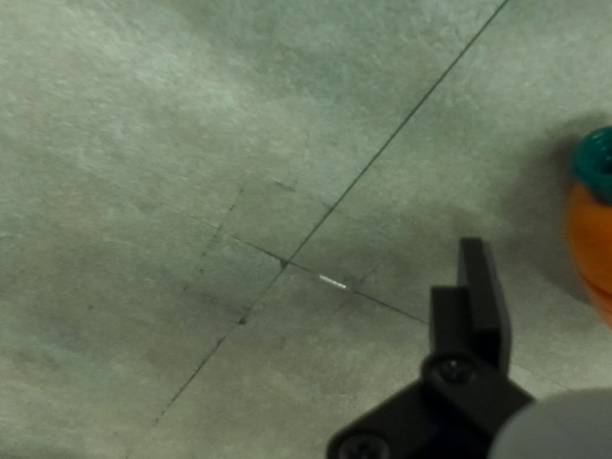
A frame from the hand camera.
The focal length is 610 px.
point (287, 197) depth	0.184 metres
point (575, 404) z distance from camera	0.075 metres
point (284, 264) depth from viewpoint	0.205 metres
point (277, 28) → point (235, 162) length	0.044 metres
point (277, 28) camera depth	0.147 metres
